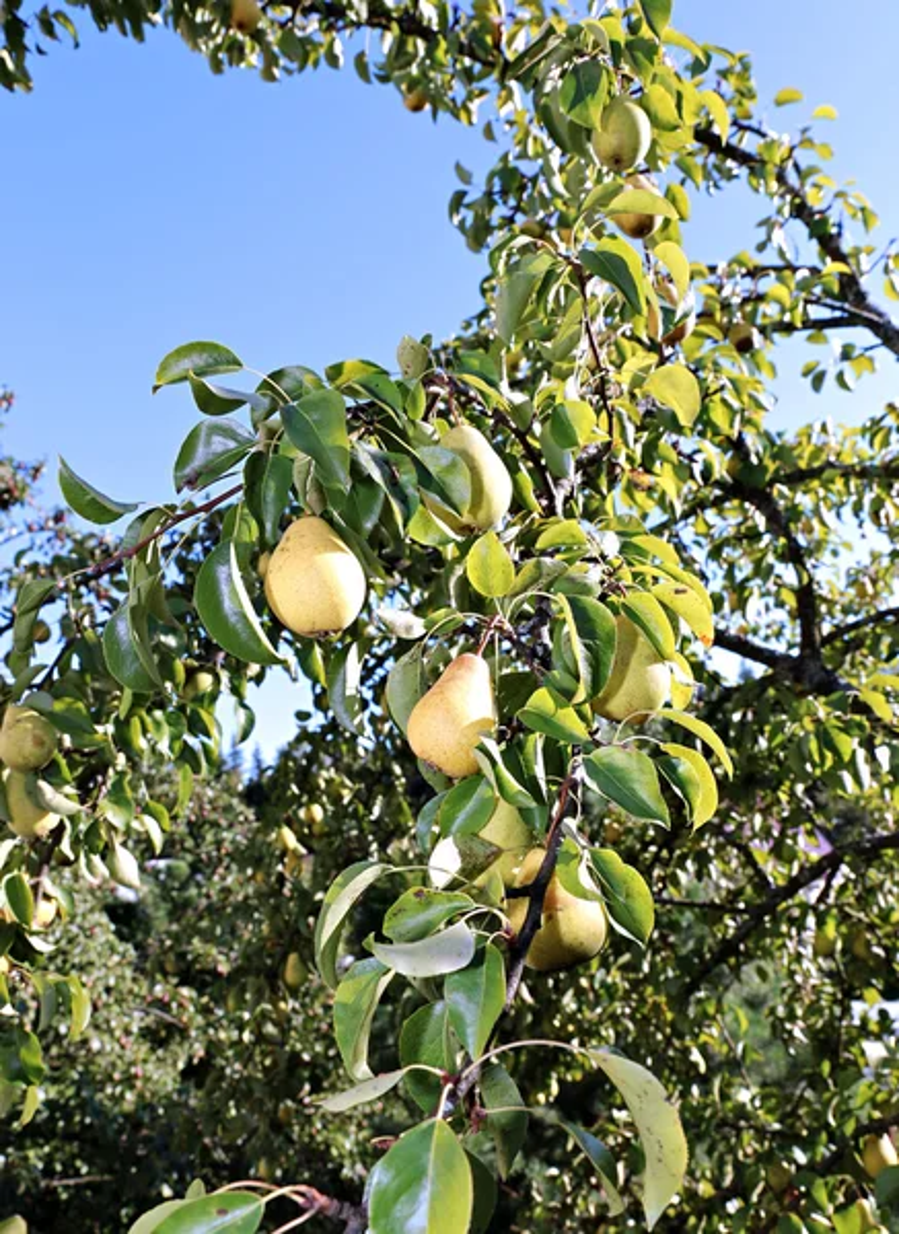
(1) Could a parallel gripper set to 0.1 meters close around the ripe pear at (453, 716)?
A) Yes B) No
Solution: A)
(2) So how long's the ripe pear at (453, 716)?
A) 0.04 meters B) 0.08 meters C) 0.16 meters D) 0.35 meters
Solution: B)
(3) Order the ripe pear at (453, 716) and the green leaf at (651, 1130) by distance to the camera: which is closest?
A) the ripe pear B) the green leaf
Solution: B)
